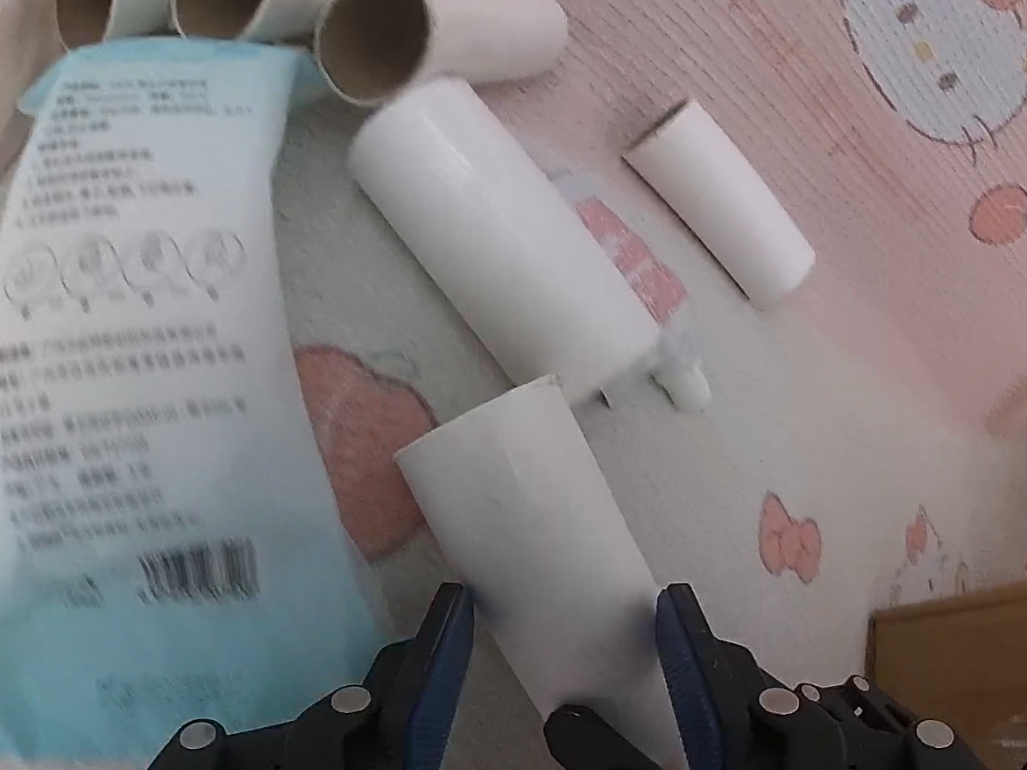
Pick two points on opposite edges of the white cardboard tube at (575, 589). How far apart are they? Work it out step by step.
Physical size ≈ 3.9 cm
Opposite edges: (492, 632), (641, 556)
Apparent size = √((641 − 492)² + (632 − 556)²) = 167 px
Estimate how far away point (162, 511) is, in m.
0.07
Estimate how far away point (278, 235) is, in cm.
12.6
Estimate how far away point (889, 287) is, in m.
0.34
